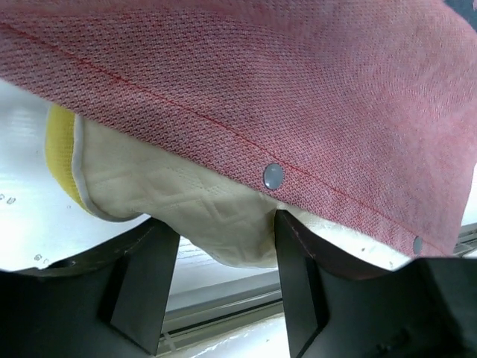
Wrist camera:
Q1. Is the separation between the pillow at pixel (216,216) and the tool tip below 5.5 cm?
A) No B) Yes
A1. B)

